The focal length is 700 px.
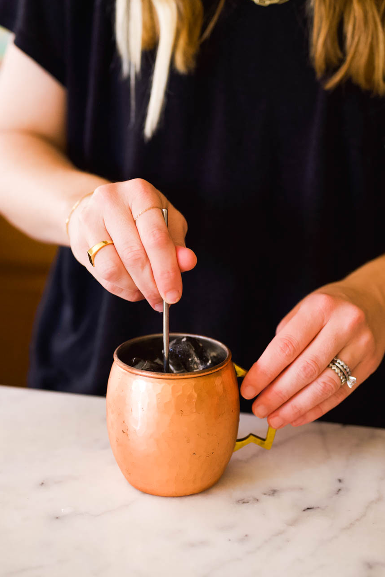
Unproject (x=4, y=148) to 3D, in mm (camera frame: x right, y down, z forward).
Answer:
(-249, -186, 933)

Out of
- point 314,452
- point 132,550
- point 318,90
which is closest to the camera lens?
point 132,550

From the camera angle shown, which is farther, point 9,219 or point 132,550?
point 9,219

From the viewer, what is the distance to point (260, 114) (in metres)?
0.92

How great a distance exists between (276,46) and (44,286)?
3.39 feet

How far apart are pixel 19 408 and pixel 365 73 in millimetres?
583

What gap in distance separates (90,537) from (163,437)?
0.10 metres

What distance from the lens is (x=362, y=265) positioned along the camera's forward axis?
0.91 meters

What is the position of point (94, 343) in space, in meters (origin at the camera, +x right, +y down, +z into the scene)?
(-0.14, 0.08, 1.04)

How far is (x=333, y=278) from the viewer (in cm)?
98

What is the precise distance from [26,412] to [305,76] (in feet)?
1.78

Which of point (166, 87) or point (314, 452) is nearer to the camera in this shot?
point (314, 452)

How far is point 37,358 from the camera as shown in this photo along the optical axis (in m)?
1.10

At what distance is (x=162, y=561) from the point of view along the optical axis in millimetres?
524

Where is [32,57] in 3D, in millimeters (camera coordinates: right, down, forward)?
(-216, -312, 947)

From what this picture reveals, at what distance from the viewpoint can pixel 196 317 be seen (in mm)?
987

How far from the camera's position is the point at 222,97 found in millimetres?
918

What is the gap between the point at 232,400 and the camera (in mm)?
608

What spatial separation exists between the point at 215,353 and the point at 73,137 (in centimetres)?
49

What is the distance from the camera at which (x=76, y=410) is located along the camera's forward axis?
2.52 feet

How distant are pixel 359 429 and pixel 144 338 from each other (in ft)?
0.87

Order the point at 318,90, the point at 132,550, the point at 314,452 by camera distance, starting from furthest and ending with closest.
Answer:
the point at 318,90, the point at 314,452, the point at 132,550

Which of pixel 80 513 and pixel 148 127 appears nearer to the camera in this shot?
pixel 80 513
